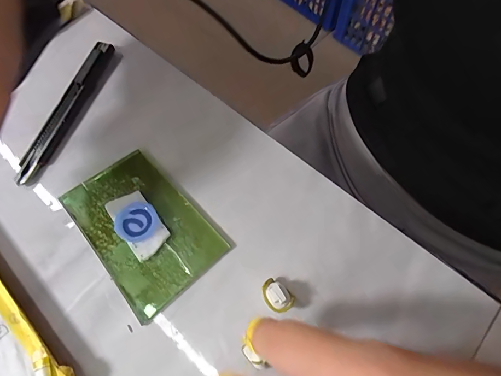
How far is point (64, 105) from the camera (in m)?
0.25
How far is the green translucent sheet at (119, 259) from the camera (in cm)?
22.3
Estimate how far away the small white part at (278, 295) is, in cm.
19.9
